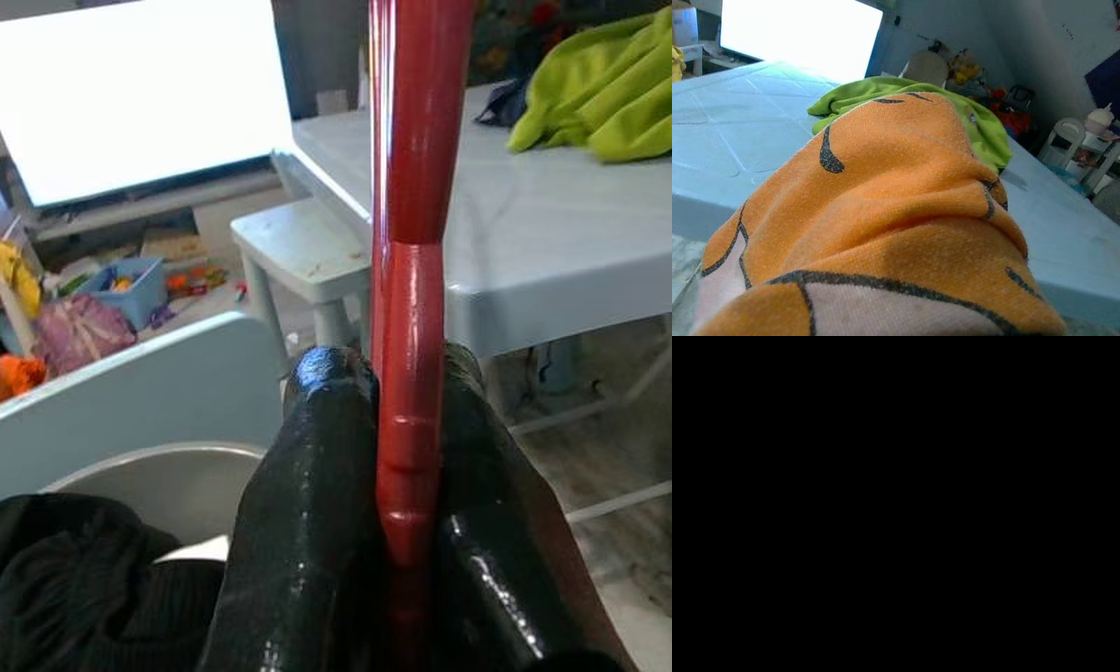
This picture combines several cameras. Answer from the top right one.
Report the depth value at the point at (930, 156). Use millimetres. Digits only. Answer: 80
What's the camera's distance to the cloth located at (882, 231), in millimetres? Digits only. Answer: 67
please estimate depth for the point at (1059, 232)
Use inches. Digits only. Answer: 14.4
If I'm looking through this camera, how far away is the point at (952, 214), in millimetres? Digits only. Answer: 71
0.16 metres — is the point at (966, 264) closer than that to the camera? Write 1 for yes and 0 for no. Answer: 1
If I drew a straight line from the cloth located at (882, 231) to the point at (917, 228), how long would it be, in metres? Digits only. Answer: 0.008
